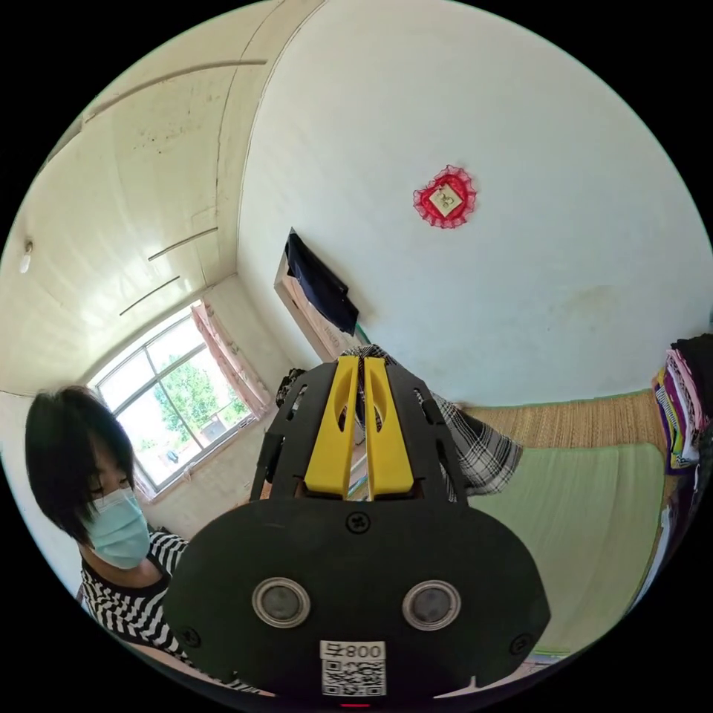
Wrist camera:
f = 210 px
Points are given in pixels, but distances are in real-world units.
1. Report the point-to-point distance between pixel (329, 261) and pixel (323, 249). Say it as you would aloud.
eight centimetres
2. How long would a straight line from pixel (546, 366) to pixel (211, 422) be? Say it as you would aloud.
three hundred eighteen centimetres
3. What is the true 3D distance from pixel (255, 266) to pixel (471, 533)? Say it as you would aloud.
two hundred thirty-seven centimetres
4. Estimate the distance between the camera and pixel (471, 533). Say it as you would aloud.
four centimetres
